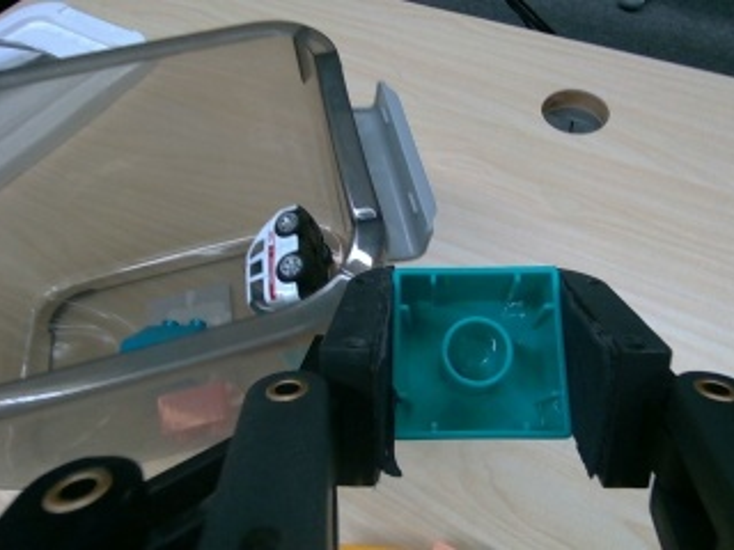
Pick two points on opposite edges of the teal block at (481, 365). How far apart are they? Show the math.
Actual size ≈ 3.1 cm
Endpoints: (481, 269), (481, 436)
Size in pixels = 436 - 269 = 167 px
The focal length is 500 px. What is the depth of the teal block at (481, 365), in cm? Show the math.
Distance = focal length * actual size / size in pixels = 500 * 3.1 / 167 = 9.3 cm
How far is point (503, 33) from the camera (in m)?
0.43
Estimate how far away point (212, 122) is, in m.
0.26
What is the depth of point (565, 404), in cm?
8.8
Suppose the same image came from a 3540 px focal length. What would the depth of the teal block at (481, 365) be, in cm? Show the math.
Distance = focal length * actual size / size in pixels = 3540 * 3.1 / 167 = 65.7 cm
